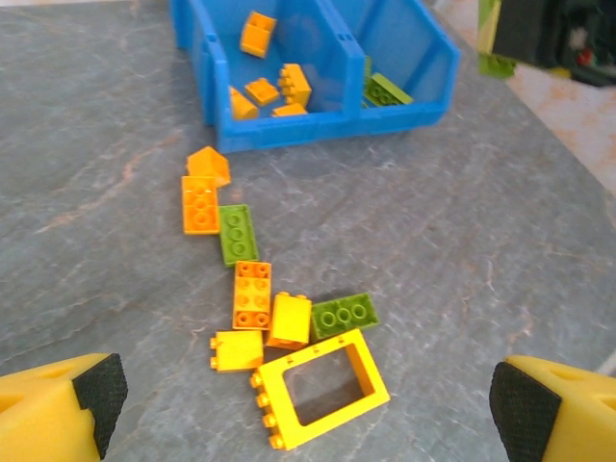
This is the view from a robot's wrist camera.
> What is the remaining forward travel for the fingers to reach the bin at (289, 130) in cm?
34.9
> In this wrist-cam shot, is the bin at (289, 130) on the left or the right side of the fingers?
left
